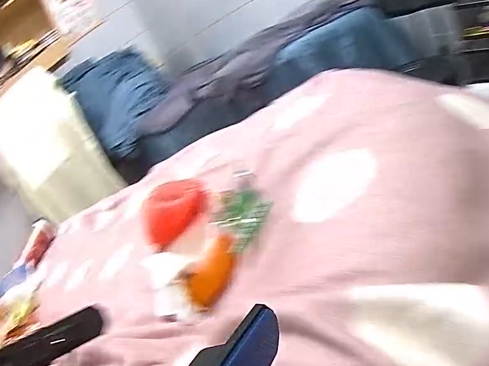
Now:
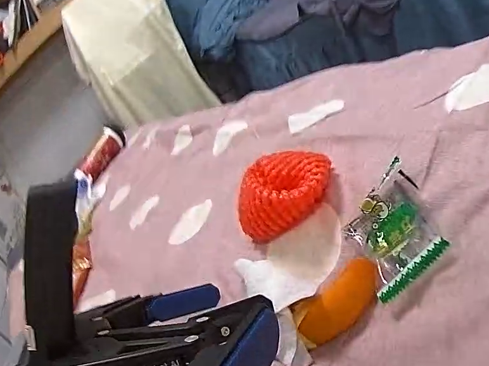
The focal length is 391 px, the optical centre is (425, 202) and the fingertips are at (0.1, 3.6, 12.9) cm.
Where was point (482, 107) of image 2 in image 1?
[296, 122]
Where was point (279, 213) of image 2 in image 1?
[168, 218]
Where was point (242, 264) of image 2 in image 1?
[147, 260]
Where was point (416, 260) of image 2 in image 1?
[252, 222]
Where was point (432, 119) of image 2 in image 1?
[265, 140]
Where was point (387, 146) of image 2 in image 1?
[238, 165]
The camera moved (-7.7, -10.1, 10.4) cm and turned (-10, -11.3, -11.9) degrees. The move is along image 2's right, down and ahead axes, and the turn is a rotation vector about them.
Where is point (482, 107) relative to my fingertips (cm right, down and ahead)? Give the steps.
Match in image 1: (296, 122)
Lens distortion: too large to triangulate
Estimated depth ≈ 29.1 cm
Right of the camera ≈ 4.4 cm
Down from the camera ≈ -7.3 cm
Offset = (right, down, depth) - fingertips = (4.4, -7.3, 29.1) - (0.1, 3.6, 12.9) = (4.3, -10.9, 16.2) cm
Between the fingers? no
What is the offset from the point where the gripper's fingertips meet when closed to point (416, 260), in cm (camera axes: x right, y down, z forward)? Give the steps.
Match in image 1: (252, 222)
Lens distortion: large, but it mostly cancels out here
Without the rotation = (252, 222) rotated by (10, 11.3, 11.9) degrees = (342, 128)
Shift in y = 128 - 260 = -132 px
Pixels from centre = 128 - 202 = -74 px
Depth = (focal length * move down - pixels from centre * move ahead) / shift = (391 * (-10.1) - (-74) * 10.4) / (-132) = (-3949.1 - (-769.6)) / (-132) = -3179.5 / (-132) = 24.1 cm
Right of the camera = (x - centre x) * depth / focal length = (416 - 425) * 24.1 / 391 = -0.6 cm
Down from the camera = (y - centre y) * depth / focal length = (260 - 202) * 24.1 / 391 = 3.6 cm
Offset = (right, down, depth) - fingertips = (-0.6, 3.6, 24.1) - (0.1, 3.6, 12.9) = (-0.7, 0.0, 11.2) cm
Between the fingers? no
